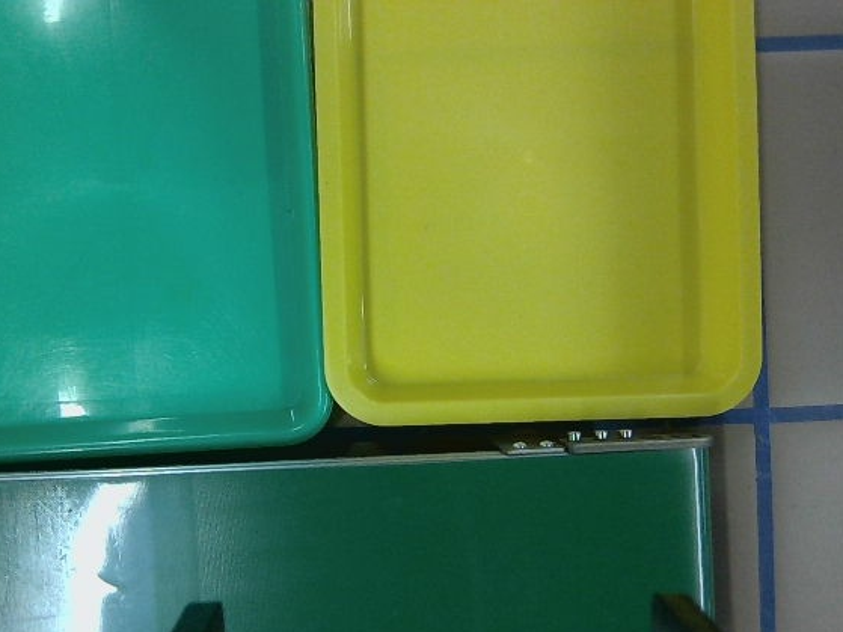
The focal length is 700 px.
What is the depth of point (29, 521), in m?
0.385
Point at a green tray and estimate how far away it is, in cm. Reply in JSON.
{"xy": [109, 157], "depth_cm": 44.7}
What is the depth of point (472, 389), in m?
0.441
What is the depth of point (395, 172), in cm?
44.8
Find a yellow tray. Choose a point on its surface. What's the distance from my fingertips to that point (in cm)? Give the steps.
Where the fingertips would meet: at (433, 614), depth ≈ 16.0 cm
Yellow tray: at (537, 165), depth ≈ 44.8 cm
Ahead = object depth − fingertip depth = 44.8 − 16.0 = 28.8 cm
Right of the fingertips ≈ 8.8 cm
Down from the fingertips ≈ -18.3 cm
Total distance = √(ahead² + right² + down²) = √(28.8² + 8.8² + (-18.3)²) = 35.2 cm
